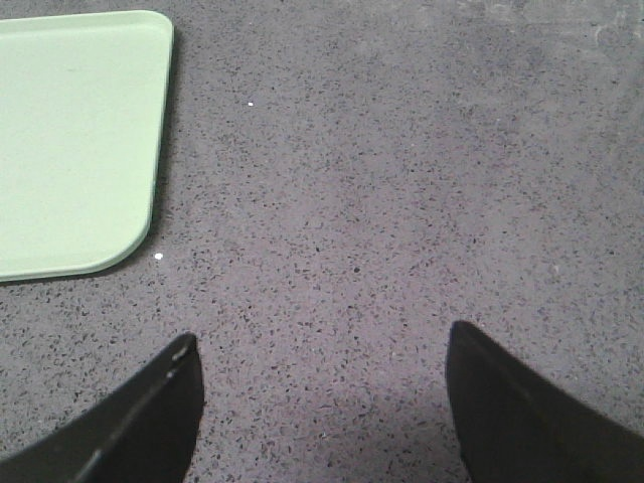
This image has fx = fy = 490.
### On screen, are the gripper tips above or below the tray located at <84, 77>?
below

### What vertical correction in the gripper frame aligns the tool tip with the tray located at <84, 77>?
1.8 in up

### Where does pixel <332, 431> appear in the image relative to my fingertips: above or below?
below

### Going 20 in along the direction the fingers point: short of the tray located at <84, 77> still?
no

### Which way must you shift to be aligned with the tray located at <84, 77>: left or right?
left

